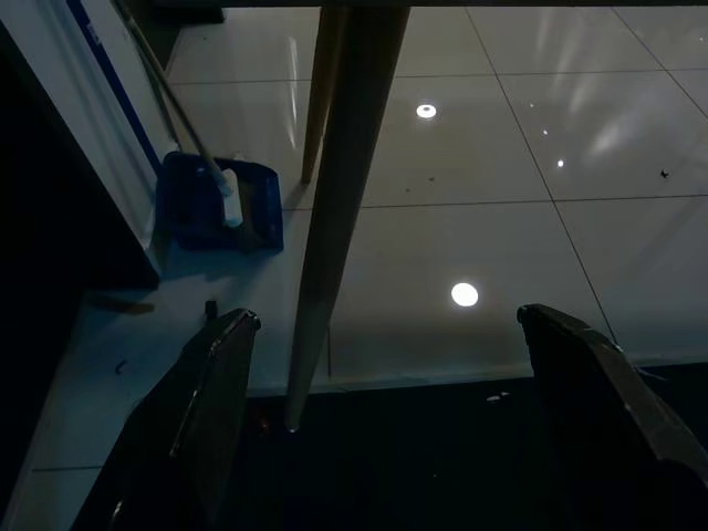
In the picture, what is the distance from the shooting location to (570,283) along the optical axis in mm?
999

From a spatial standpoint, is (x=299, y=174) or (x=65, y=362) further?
(x=299, y=174)

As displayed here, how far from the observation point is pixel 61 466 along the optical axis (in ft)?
2.54

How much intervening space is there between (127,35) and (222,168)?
33.4 cm

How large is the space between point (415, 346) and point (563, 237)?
46.9 cm

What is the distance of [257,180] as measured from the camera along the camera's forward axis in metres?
1.15

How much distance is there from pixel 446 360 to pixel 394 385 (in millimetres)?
117

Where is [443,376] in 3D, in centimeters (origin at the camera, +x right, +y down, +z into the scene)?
(16.2, 21.8, 87.0)

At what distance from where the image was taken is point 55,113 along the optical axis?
2.136 ft

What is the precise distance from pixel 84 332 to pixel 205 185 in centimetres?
39.7

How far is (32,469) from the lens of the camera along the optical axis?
770 mm

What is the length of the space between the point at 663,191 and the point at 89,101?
1.30 m

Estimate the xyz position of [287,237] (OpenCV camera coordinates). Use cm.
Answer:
(-16.7, -5.9, 106.7)

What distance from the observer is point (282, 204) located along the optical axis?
112.6cm

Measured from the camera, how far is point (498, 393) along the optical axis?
848mm

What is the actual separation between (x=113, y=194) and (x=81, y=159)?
0.325 feet

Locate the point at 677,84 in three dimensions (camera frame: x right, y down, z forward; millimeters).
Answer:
(1007, -560, 1436)

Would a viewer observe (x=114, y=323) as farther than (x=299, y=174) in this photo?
No

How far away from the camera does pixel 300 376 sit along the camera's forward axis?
2.167 ft

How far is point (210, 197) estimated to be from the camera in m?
1.05
